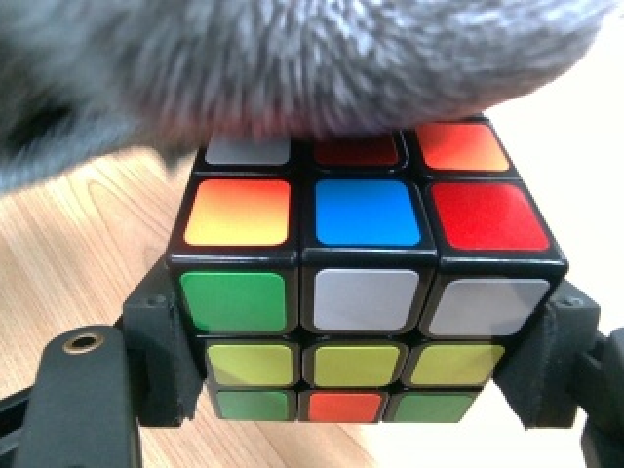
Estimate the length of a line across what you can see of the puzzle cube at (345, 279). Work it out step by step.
True size ≈ 6.1 cm
Opposite edges: (181, 293), (565, 261)
Apparent size = √((565 − 181)² + (293 − 261)²) = 385 px
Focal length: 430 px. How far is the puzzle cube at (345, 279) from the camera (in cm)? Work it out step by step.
Depth = focal length × true size / apparent size = 430 × 6.1 / 385 = 6.8 cm
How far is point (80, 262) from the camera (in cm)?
18.8
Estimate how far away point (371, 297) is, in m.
0.070
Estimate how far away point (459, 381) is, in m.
0.087
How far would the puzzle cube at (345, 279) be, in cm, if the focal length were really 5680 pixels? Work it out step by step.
Depth = focal length × true size / apparent size = 5680 × 6.1 / 385 = 90.0 cm
